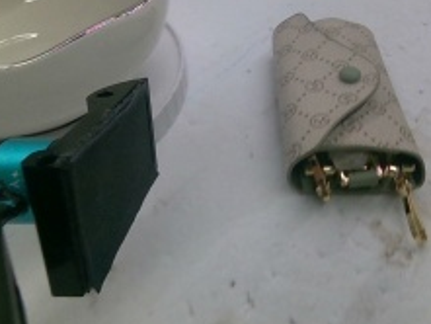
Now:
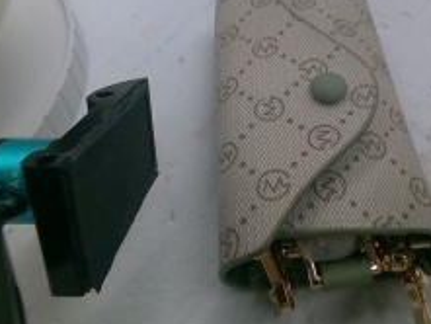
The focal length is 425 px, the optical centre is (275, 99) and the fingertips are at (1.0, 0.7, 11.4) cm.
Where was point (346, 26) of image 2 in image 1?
[360, 46]
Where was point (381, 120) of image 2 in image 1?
[382, 95]
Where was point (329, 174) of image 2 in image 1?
[351, 119]
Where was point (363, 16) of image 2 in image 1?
[371, 42]
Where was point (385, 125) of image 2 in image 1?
[384, 99]
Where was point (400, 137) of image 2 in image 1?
[394, 107]
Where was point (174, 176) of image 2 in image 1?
[250, 135]
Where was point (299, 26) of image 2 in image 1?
[330, 43]
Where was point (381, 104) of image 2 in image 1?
[382, 87]
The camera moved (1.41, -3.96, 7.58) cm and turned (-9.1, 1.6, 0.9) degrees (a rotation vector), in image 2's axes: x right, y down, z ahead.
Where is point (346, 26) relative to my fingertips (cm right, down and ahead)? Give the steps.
In image 1: (360, 46)
Lens distortion: small
Corrected for the turn = (360, 46) rotated by (9.1, -1.6, -0.9) degrees = (349, -25)
Disparity in y = -25 − 26 = -51 px
Pixels from centre = -25 − 99 = -124 px
Depth = (focal length × move down − pixels from centre × move ahead) / disparity = (425 × (-3.96) − (-124) × 7.58) / (-51) = (-1683 − (-939.92)) / (-51) = -743.08 / (-51) = 14.6 cm
Right of the camera = (x − centre x) × depth / focal length = (346 − 275) × 14.6 / 425 = 2.4 cm
Down from the camera = (y − centre y) × depth / focal length = (26 − 99) × 14.6 / 425 = -2.5 cm
Offset = (right, down, depth) − fingertips = (2.4, -2.5, 14.6) − (1.0, 0.7, 11.4) = (1.4, -3.2, 3.2) cm
Is that point where the fingertips would close? no
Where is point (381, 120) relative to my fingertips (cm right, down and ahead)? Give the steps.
In image 1: (382, 95)
Lens distortion: small
Corrected for the turn = (382, 95) rotated by (9.1, -1.6, -0.9) degrees = (370, 25)
Disparity in y = 25 − 120 = -95 px
Pixels from centre = 25 − 99 = -74 px
Depth = (focal length × move down − pixels from centre × move ahead) / disparity = (425 × (-3.96) − (-74) × 7.58) / (-95) = (-1683 − (-560.92)) / (-95) = -1122.08 / (-95) = 11.8 cm
Right of the camera = (x − centre x) × depth / focal length = (381 − 275) × 11.8 / 425 = 2.9 cm
Down from the camera = (y − centre y) × depth / focal length = (120 − 99) × 11.8 / 425 = 0.6 cm
Offset = (right, down, depth) − fingertips = (2.9, 0.6, 11.8) − (1.0, 0.7, 11.4) = (1.9, -0.1, 0.4) cm
Is that point where the fingertips would close? yes
